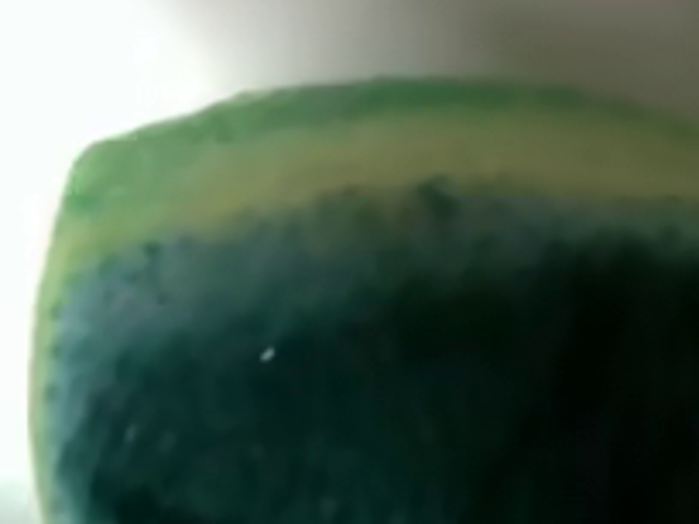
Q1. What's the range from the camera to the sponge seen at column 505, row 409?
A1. The sponge seen at column 505, row 409 sits about 7.2 cm away.

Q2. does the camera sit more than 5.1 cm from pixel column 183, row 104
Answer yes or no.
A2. Yes

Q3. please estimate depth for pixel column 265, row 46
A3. About 8.4 cm.

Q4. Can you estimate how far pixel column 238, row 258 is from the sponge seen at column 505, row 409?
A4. It's about 2.1 cm.

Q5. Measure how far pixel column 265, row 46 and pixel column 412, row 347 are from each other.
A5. Approximately 2.5 cm.

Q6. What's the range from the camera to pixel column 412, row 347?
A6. Its depth is about 7.4 cm.

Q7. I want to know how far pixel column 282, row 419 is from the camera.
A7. 7.7 cm or so.

